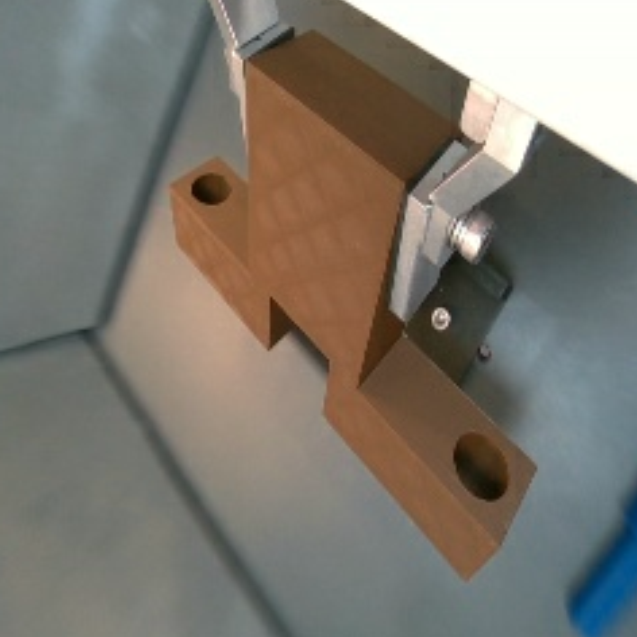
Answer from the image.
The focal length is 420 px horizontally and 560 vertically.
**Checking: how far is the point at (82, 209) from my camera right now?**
13.5 inches.

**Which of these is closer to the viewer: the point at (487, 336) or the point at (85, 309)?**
The point at (487, 336).

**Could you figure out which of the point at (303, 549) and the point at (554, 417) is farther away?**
The point at (303, 549).

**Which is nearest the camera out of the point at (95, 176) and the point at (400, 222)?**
The point at (400, 222).

